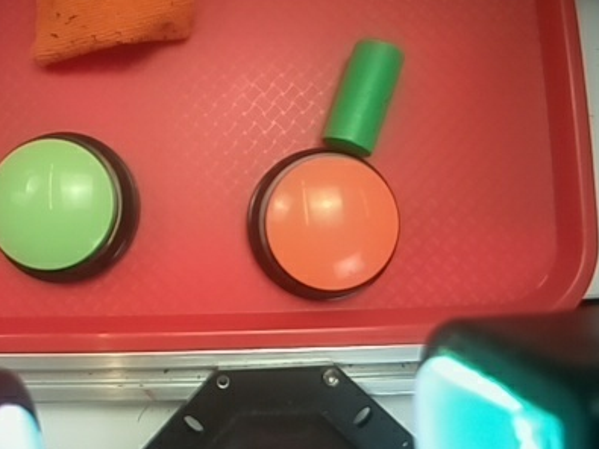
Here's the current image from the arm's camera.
<question>Is the pale green button at (56, 207) nearer the camera than the red tray at (487, 17) is?</question>
<answer>yes</answer>
<question>Q: distance between the small dark green cylinder at (363, 96) and the orange-domed button at (328, 220)?</question>
<answer>Somewhere around 7.3 centimeters.</answer>
<question>Estimate the camera's range to the orange-domed button at (328, 220).</question>
<answer>Close to 27.3 centimeters.</answer>
<question>Of the surface at (340, 383) and the surface at (586, 64), is the latter farther from the camera?</question>
<answer>yes</answer>
<question>Please compute the straight-line distance between the surface at (228, 144) and the pale green button at (56, 207).</question>
<answer>I'd say 10.5 centimeters.</answer>
<question>Which would the camera see as farther away: the surface at (223, 146) or the surface at (581, 50)?</question>
<answer>It's the surface at (581, 50).</answer>
